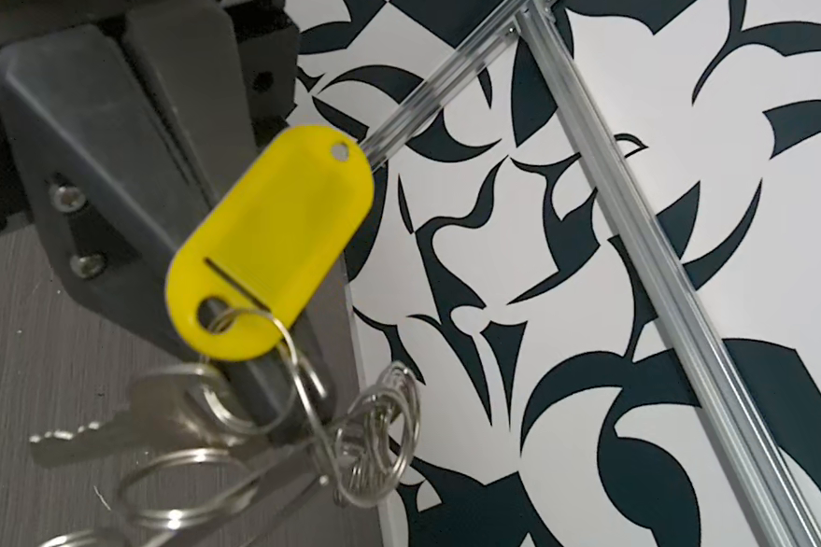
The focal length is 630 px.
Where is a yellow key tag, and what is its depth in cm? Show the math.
Position in the image: (258, 256)
Edges: (191, 346), (347, 136)
Span in pixels = sqrt((347 - 191)^2 + (346 - 136)^2) = 262 px
True span ≈ 4.8 cm
Depth = focal length * true span / span in pixels = 630 * 4.8 / 262 = 11.5 cm
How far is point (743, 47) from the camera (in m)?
0.60
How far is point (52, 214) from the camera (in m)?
0.13
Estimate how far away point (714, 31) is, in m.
0.63
